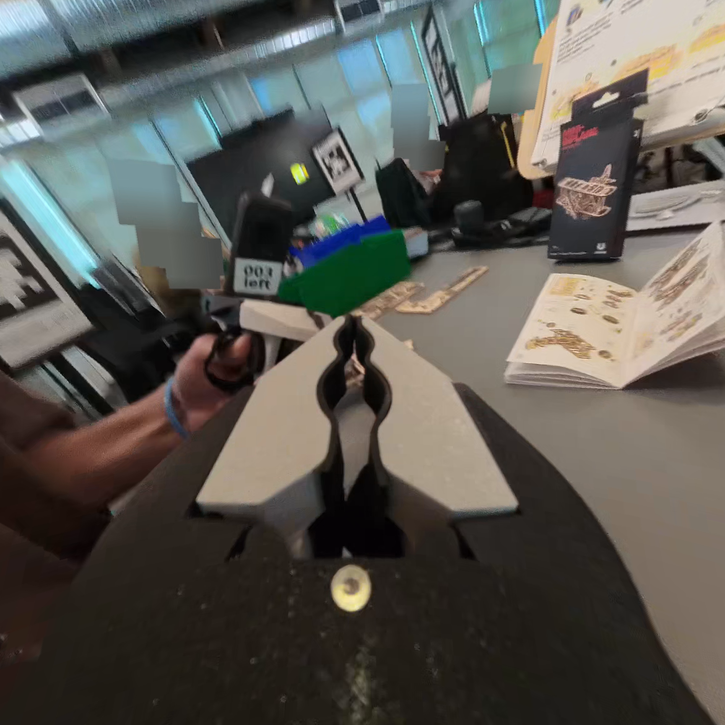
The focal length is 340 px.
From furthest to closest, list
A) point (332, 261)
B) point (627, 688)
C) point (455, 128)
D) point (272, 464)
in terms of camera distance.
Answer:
1. point (455, 128)
2. point (332, 261)
3. point (272, 464)
4. point (627, 688)

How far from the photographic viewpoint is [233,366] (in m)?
0.223

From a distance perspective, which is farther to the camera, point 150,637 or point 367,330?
point 367,330

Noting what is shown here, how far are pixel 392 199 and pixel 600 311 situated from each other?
10.185ft

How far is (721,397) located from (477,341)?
0.221 meters

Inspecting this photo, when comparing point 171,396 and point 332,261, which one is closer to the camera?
point 171,396

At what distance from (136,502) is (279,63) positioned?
6.382 m

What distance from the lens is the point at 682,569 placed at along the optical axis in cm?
16.9

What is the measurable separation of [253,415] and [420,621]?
56mm

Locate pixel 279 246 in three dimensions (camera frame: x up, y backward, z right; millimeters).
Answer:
(100, -285, -72)

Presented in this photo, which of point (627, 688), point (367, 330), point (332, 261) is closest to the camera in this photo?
point (627, 688)

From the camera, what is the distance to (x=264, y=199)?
262 millimetres

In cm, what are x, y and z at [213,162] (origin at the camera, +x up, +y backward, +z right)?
(211.9, -347.7, -156.8)

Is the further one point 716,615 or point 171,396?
point 171,396

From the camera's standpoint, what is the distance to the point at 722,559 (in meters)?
0.166

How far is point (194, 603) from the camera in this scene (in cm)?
4.8

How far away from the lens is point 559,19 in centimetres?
50.7

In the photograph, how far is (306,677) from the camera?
42 mm

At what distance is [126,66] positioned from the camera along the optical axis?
3.771 m

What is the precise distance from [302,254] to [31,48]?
3.191m

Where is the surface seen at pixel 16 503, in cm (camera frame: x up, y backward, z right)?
(-11.5, -27.7, -28.5)

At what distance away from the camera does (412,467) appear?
0.238ft

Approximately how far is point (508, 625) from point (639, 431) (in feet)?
0.837
